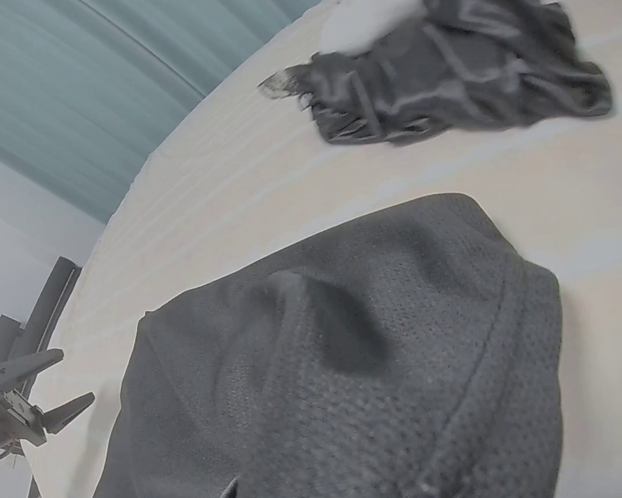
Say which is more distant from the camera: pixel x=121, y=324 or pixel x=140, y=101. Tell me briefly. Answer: pixel x=140, y=101
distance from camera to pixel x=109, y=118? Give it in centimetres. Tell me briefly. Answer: Approximately 160 centimetres.
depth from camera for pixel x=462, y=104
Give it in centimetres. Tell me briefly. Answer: I'd estimate 16 centimetres.
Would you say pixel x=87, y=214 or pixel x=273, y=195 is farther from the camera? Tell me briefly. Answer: Pixel x=87, y=214 is the more distant one.
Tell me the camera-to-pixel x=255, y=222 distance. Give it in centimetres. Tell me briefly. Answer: I'd estimate 27 centimetres.
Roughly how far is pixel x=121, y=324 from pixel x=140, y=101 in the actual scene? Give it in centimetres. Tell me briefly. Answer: It's about 167 centimetres.
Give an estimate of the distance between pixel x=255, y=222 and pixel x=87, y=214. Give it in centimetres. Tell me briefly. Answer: Around 277 centimetres.
